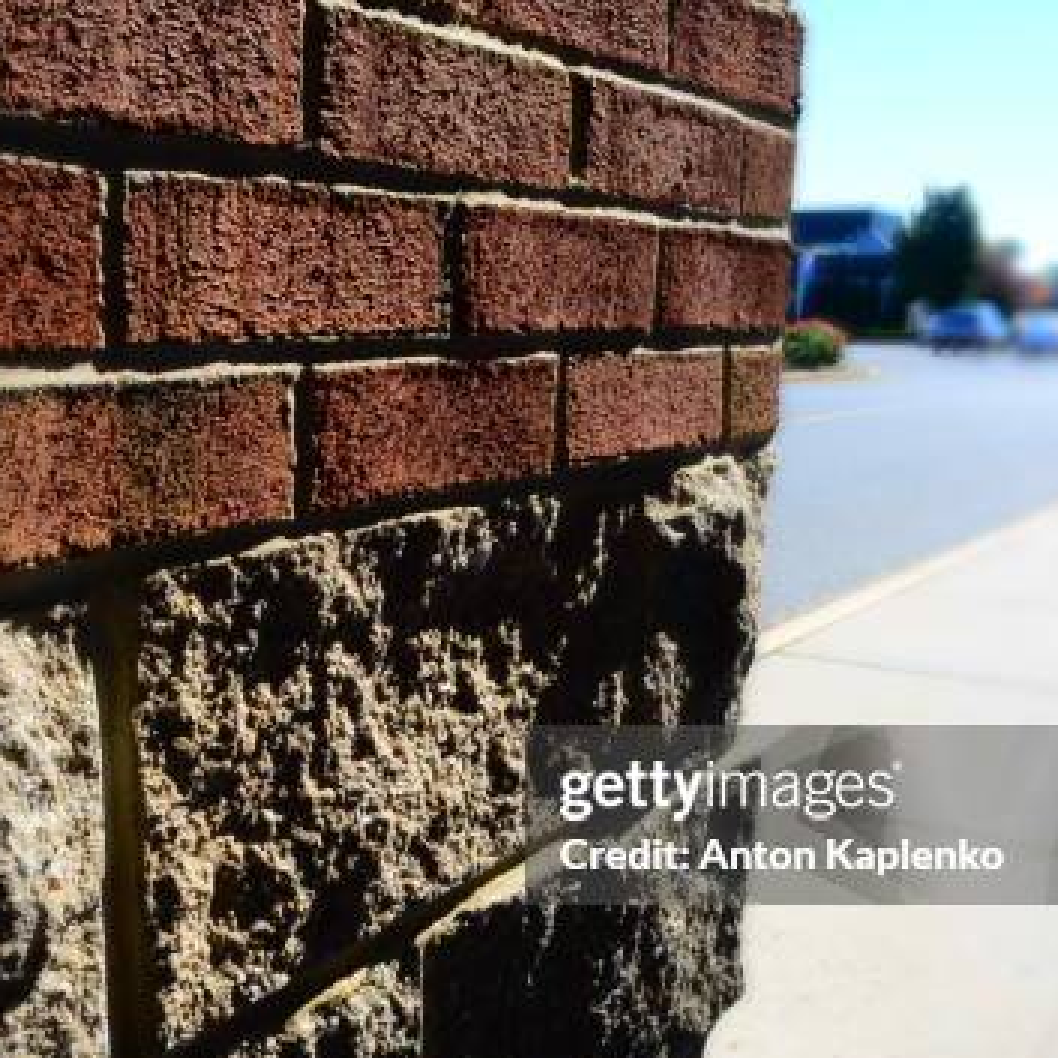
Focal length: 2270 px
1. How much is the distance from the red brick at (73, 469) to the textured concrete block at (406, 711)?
0.214 meters.
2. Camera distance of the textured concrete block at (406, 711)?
0.982 meters.
